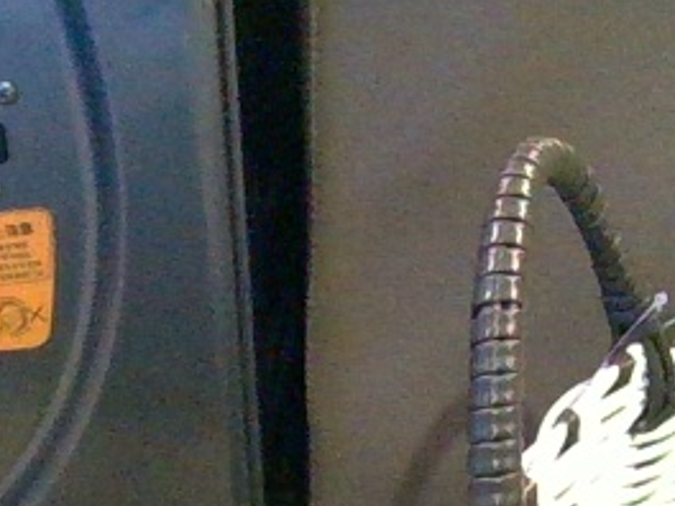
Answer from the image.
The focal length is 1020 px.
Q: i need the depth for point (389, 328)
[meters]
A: Approx. 0.408 meters.
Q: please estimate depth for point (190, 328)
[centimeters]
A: Approx. 38.0 centimeters.
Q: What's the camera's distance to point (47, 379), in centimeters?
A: Approx. 39.3 centimeters.
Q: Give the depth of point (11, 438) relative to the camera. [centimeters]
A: Approx. 40.7 centimeters.
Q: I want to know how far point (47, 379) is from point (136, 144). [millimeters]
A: Approx. 108 millimeters.
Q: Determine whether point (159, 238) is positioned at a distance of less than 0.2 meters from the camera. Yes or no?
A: No.
